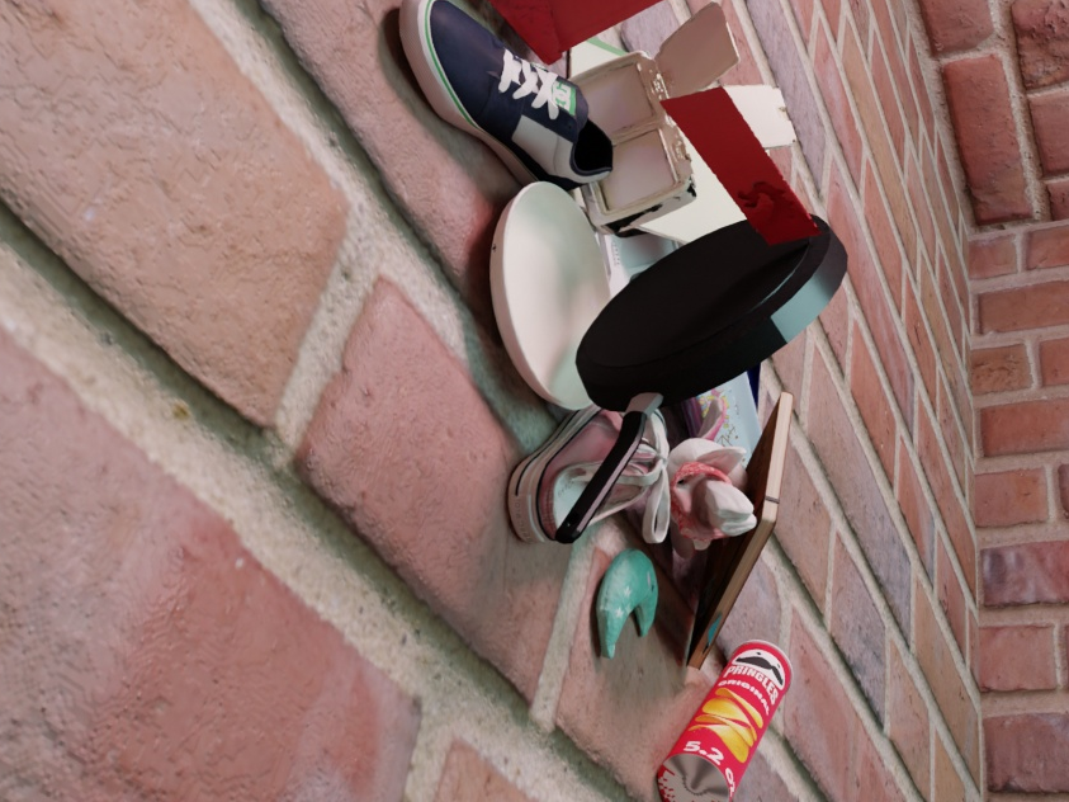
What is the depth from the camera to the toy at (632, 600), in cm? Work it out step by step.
Opposite edges: (614, 557), (614, 656)
Actual size parallel to the image plane ~ 8.5 cm
Apparent size = 656 - 557 = 99 px
Focal length ~ 1160 px
Depth = focal length * actual size / apparent size = 1160 * 8.5 / 99 = 99.6 cm
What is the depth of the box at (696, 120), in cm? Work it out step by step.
Opposite edges: (570, 78), (809, 221)
Actual size parallel to the image plane ~ 23.4 cm
Apparent size = sqrt((809 - 570)**2 + (221 - 78)**2) = 279 px
Depth = focal length * actual size / apparent size = 1160 * 23.4 / 279 = 97.3 cm
